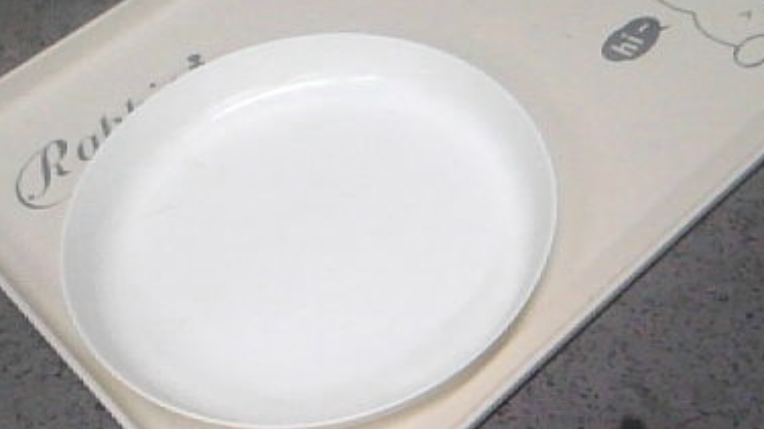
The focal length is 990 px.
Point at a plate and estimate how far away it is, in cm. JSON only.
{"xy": [309, 232], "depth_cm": 38.1}
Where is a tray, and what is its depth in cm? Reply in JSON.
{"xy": [667, 3], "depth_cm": 44.0}
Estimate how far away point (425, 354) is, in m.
0.34
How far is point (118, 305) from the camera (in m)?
0.36
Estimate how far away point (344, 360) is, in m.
0.35
